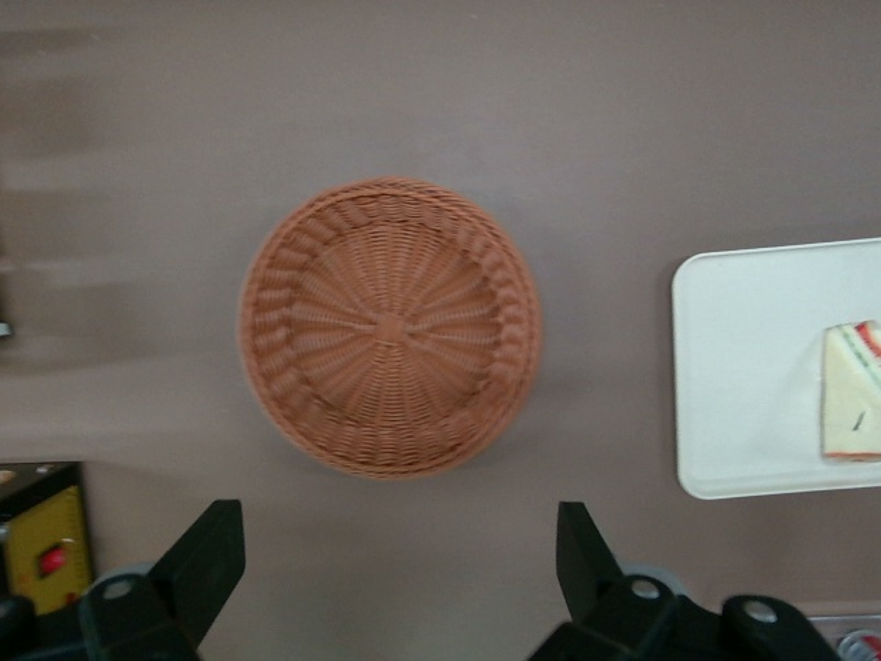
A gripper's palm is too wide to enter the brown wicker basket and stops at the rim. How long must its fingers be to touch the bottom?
2 in
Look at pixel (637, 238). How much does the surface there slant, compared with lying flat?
0 degrees
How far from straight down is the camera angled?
7 degrees
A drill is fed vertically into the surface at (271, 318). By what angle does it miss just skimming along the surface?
37 degrees
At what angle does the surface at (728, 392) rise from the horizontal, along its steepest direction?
0 degrees
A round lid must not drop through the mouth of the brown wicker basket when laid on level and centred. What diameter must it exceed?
11 in
